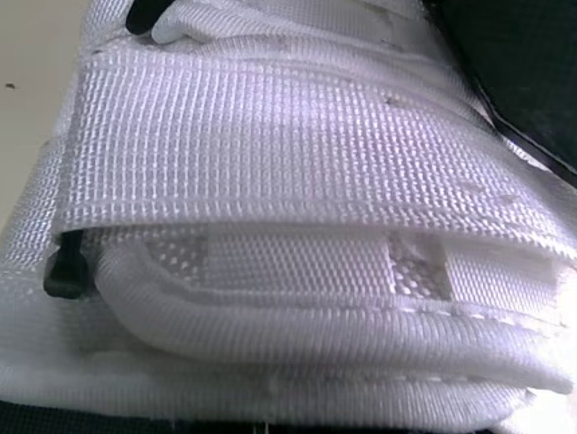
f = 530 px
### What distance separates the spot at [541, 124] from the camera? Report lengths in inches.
Approx. 2.6 inches.

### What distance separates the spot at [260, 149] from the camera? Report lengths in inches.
Approx. 2.4 inches.

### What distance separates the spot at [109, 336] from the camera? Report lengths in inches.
Approx. 2.5 inches.

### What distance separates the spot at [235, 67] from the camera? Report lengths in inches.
Approx. 2.6 inches.

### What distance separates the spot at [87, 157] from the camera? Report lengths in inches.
Approx. 2.3 inches.

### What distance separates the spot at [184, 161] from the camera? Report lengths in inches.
Approx. 2.3 inches.

